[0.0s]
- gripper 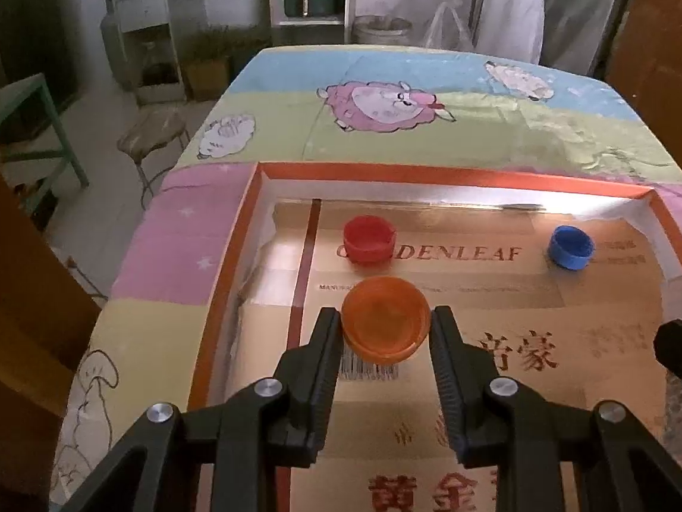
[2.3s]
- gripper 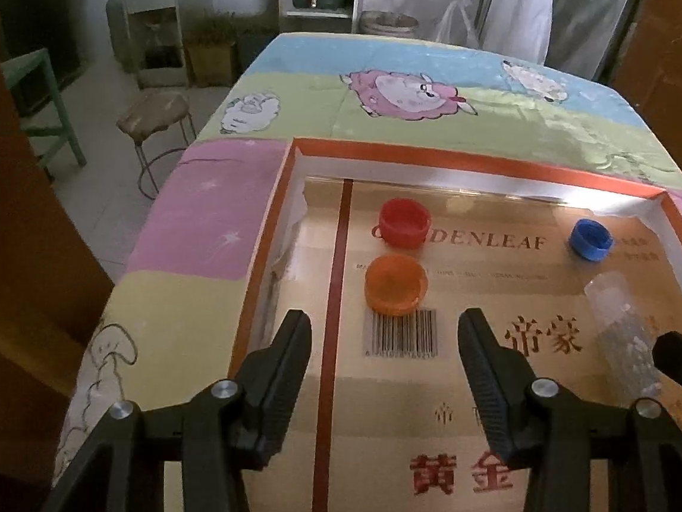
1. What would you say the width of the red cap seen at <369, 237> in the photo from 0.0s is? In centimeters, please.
About 3.0 centimetres
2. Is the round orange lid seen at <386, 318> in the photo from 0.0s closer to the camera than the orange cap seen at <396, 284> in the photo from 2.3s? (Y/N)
Y
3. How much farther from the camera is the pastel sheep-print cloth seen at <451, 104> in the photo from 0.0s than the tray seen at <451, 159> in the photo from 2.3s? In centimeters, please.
12.2 centimetres
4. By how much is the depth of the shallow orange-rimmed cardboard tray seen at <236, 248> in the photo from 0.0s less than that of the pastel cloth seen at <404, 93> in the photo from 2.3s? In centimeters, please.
16.2 centimetres
